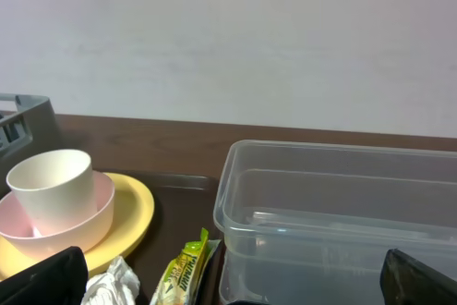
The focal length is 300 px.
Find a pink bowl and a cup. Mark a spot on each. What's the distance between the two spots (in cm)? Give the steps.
Pink bowl: at (39, 246), depth: about 28.5 cm
Cup: at (67, 185), depth: about 27.3 cm
Gap in the image plane: about 6.9 cm
Depth gap = 28.5 - 27.3 = 1.2 cm
Total distance = sqrt(gap in the image plane^2 + depth gap^2) = sqrt(6.9^2 + 1.2^2) = 7.0 cm
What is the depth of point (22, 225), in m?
0.30
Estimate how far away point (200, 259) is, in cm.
29.2
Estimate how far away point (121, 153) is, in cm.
52.1
